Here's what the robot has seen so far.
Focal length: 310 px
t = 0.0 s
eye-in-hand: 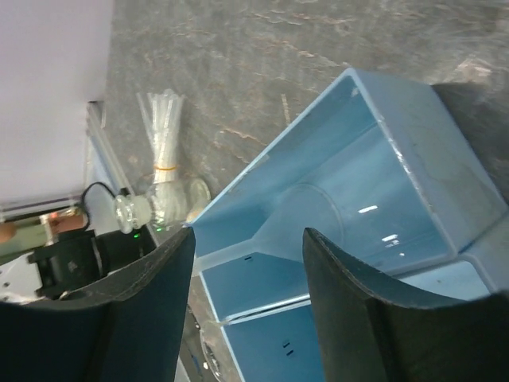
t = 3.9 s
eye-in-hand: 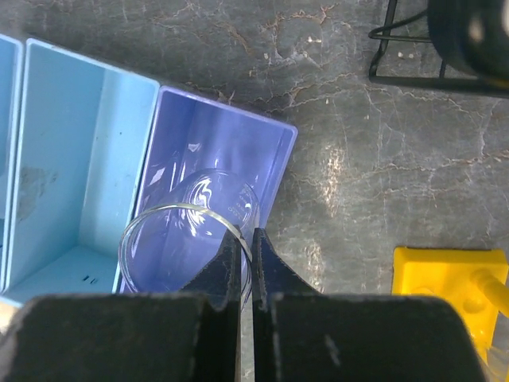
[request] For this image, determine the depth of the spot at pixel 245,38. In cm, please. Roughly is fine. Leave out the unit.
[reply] 21
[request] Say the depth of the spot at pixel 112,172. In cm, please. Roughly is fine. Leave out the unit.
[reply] 25
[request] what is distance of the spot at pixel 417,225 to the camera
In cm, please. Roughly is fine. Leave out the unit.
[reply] 24
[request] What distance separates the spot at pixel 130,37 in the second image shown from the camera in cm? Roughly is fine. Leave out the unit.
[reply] 22
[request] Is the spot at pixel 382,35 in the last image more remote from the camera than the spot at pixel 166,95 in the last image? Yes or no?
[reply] Yes
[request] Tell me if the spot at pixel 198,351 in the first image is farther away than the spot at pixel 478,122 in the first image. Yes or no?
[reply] Yes
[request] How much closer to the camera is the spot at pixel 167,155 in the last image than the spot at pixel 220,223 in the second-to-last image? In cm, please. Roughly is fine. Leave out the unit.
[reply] 4
